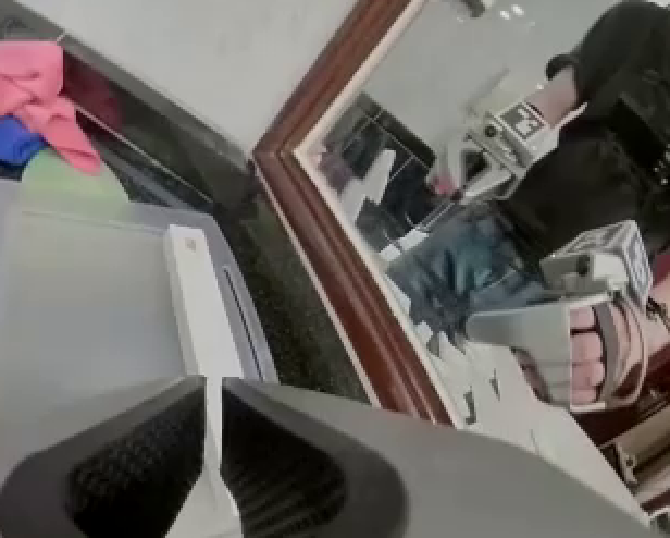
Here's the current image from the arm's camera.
Distance of the spot at pixel x=18, y=133 from the lens, in centimeters? Digits only.
17.2
Give me the range from the camera to the spot at pixel x=190, y=245. (in centimeters) Digits only.
21.9
Is the camera closer to the spot at pixel x=146, y=144 than to the spot at pixel x=331, y=90? Reply YES or NO.
NO.
Camera-to-spot at pixel x=172, y=77 range, in centimeters? Digits only.
22.3
Could you estimate how far the spot at pixel x=218, y=299 is from the camera, in centimeters? Digits only.
21.2
Let me know the depth of the spot at pixel x=66, y=62. (in centimeters) Digits only.
19.4
